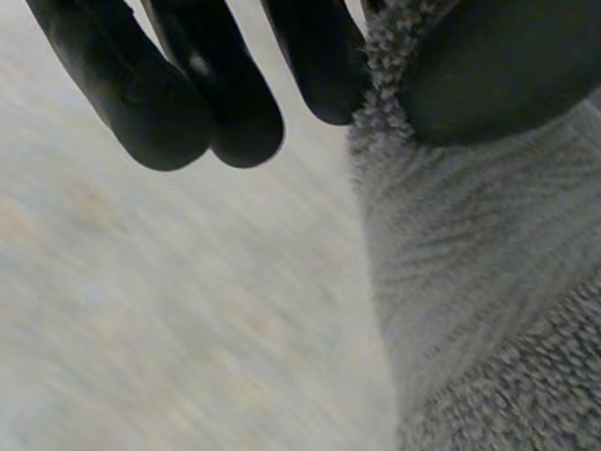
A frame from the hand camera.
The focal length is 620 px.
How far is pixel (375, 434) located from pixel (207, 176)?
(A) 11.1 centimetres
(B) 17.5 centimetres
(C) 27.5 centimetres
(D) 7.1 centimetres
(C)
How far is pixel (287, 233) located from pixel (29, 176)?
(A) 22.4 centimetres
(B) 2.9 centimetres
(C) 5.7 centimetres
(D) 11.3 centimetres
(A)
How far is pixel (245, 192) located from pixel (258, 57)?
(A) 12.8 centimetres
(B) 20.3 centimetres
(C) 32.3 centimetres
(A)
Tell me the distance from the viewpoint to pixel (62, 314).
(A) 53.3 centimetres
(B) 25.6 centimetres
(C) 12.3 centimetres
(A)
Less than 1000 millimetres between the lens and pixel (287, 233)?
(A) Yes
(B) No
(A)
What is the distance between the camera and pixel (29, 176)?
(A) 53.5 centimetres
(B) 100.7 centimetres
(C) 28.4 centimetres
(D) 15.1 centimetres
(A)
